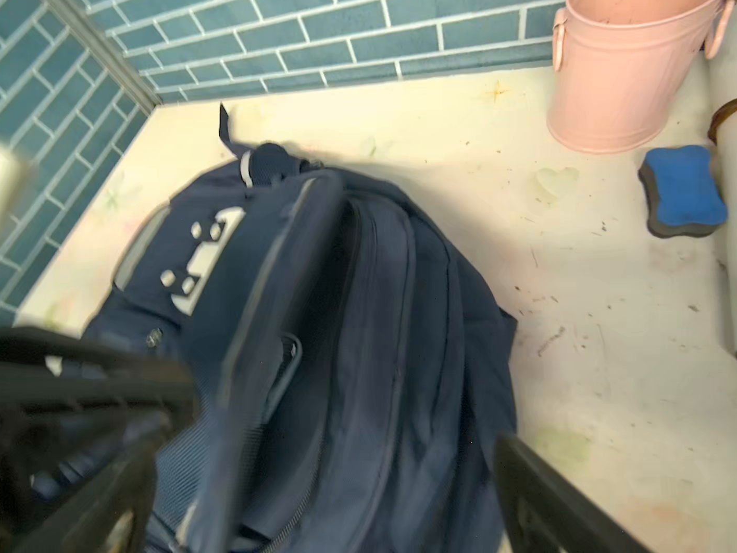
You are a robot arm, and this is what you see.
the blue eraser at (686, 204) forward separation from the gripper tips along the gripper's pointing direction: 18.4 centimetres
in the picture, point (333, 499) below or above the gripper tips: Below
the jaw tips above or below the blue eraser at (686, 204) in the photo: Below
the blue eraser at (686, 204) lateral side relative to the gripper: Right
